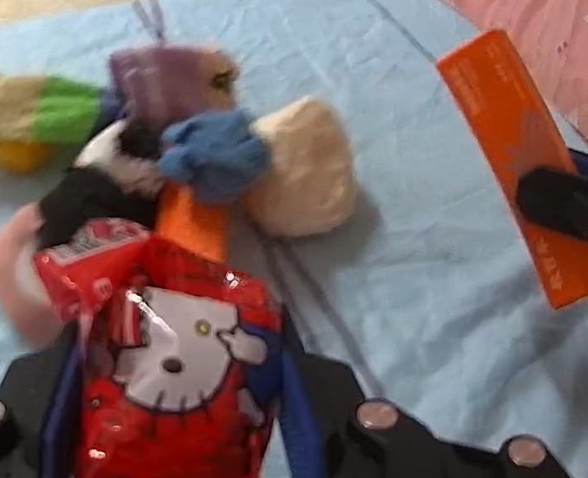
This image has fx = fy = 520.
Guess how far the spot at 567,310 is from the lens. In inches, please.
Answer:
Approximately 9 inches.
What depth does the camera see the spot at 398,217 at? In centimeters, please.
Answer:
23 centimeters, roughly.
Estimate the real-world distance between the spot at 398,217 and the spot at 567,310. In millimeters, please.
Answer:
That's roughly 95 millimeters.
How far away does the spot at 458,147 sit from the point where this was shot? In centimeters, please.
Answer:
It's roughly 27 centimeters from the lens.
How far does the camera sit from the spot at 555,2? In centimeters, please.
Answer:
Approximately 117 centimeters.
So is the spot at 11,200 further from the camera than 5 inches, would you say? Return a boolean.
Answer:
true
